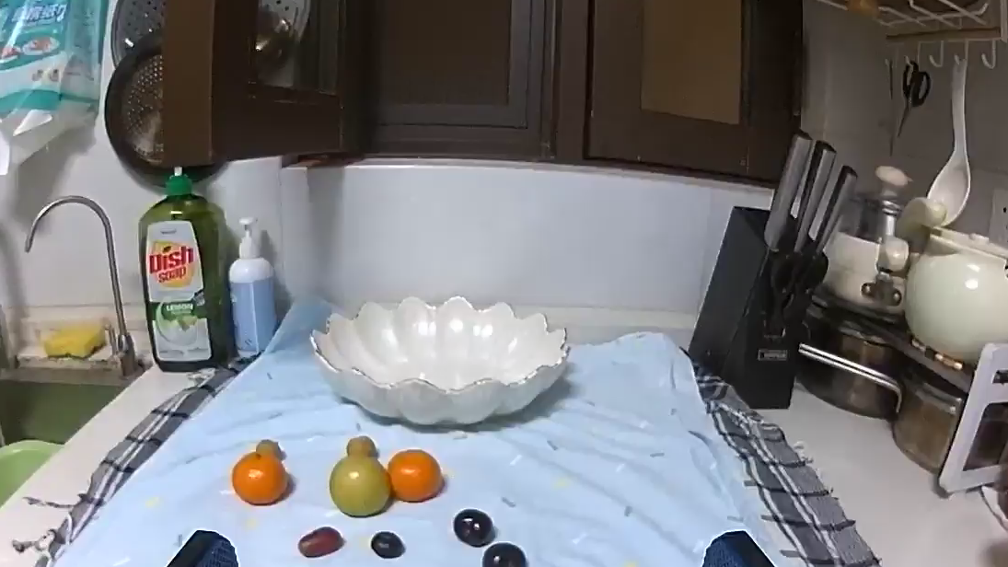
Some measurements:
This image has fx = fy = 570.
> If the green-yellow fruit seen at column 357, row 480 is struck on the side facing away from the knife block seen at column 735, row 343, which way does it get knocked from the camera's view, right or left?
[a] left [b] right
b
> If the green-yellow fruit seen at column 357, row 480 tows the knife block seen at column 735, row 343 behind it, which way is the pair heading in the image, right or left?
[a] right [b] left
b
> If the photo is revealed on screen with a downward wipe, which of the knife block seen at column 735, row 343 or the green-yellow fruit seen at column 357, row 480 shows up first?
[a] the knife block [b] the green-yellow fruit
a
> If a torch held at the camera lights two identical objects, which ends up lit more weakly, the green-yellow fruit seen at column 357, row 480 or the knife block seen at column 735, row 343?
[a] the green-yellow fruit [b] the knife block
b
